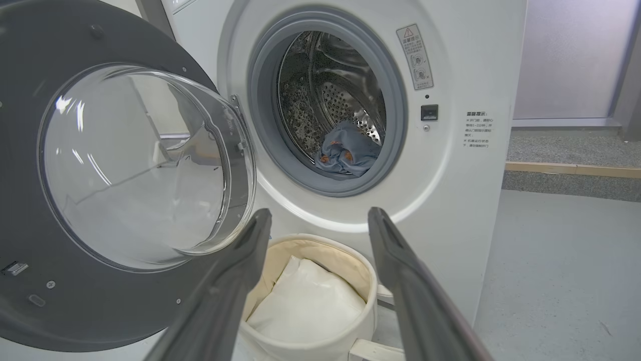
Input: What's the z-distance of the basket located at (310, 245) from the camera? Use m. Digits only.
Output: 0.613
Input: Camera-to-spot at pixel (496, 49) range? Use m. Digits only.
Output: 0.269
Input: closest to cam between the washing machine located at (450, 176) and the wooden strip located at (571, 169)?
Output: washing machine
